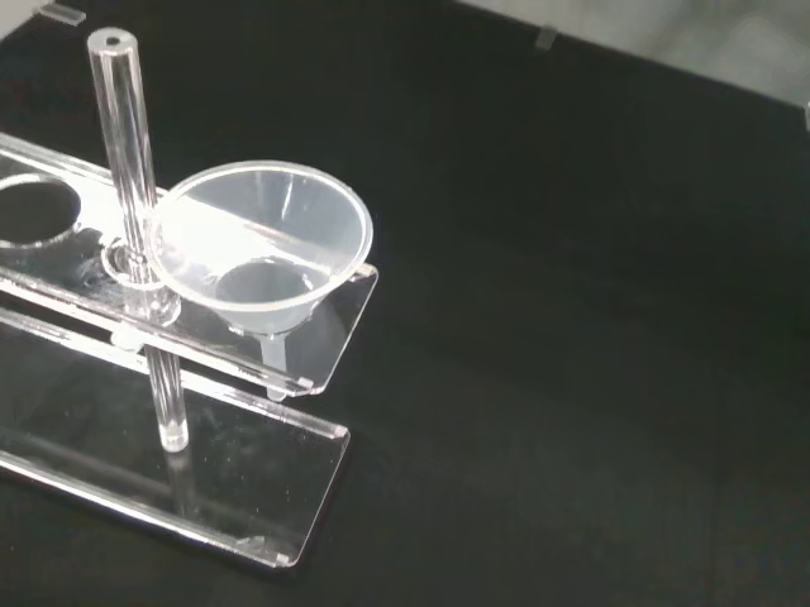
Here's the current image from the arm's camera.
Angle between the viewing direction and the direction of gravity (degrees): 40
